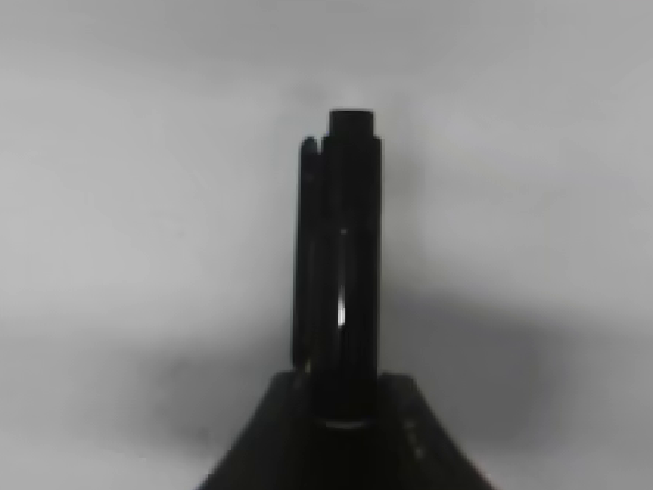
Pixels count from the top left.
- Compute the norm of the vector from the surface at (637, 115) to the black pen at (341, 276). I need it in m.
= 0.085
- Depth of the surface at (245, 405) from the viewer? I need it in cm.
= 16.3
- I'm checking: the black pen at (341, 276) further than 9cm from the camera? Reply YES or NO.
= YES
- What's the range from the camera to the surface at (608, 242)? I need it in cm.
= 16.0
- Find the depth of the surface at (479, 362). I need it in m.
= 0.161
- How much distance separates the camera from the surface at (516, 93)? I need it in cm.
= 15.8
